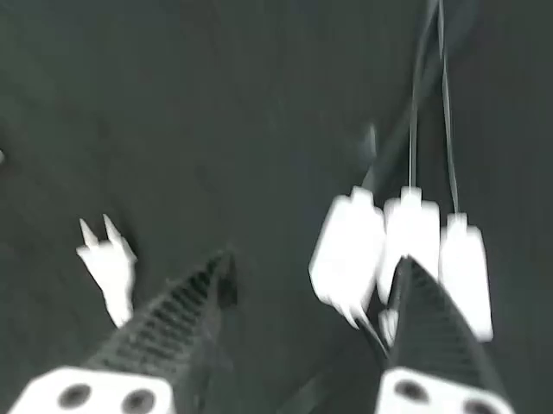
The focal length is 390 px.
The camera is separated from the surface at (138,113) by 0.225 meters.
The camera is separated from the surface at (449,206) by 0.238 meters.
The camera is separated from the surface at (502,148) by 0.239 meters.
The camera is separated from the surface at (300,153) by 0.232 meters.
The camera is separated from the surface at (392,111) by 0.235 meters.
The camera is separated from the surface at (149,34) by 0.225 meters.
